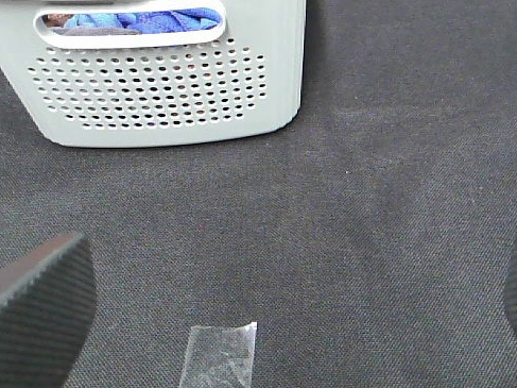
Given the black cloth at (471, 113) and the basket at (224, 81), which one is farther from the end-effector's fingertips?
black cloth
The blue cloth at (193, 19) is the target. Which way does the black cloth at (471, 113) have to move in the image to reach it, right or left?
left
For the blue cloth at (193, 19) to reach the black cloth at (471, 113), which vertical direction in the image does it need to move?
down
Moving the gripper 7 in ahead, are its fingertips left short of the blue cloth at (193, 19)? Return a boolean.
true
